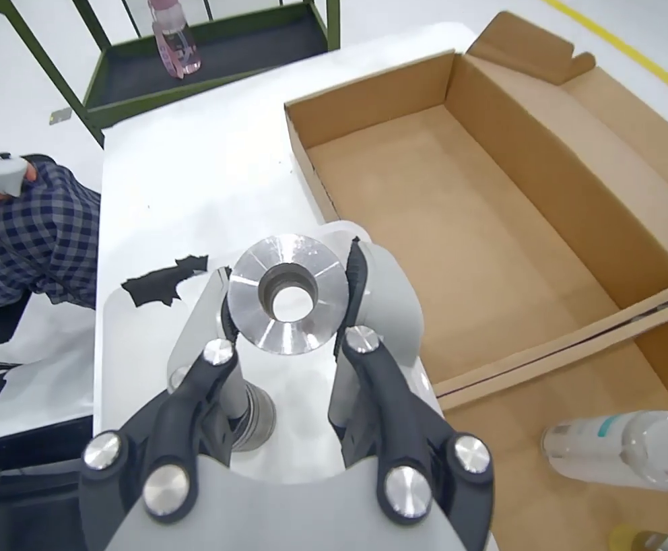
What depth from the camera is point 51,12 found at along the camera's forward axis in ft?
6.816

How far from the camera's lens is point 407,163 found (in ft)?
1.236

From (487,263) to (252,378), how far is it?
0.794 feet

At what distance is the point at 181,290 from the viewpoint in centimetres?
23.7

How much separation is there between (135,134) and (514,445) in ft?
1.944

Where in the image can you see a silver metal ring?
[314,266]

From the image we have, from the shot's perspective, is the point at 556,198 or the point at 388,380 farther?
the point at 556,198

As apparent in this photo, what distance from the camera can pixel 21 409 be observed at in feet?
1.602

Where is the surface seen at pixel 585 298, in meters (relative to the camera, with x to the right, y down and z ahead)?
(0.219, 0.020, 0.292)

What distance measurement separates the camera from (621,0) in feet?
5.821

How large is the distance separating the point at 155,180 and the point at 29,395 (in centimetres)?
47.0

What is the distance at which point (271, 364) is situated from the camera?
288 mm

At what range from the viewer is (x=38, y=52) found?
55.0 cm

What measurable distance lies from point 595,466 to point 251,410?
0.678 ft

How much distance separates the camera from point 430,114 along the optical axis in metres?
0.410

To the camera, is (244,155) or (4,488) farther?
(4,488)

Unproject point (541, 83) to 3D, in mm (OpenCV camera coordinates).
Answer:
(266, -245, 413)

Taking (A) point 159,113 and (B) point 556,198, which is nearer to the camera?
(B) point 556,198
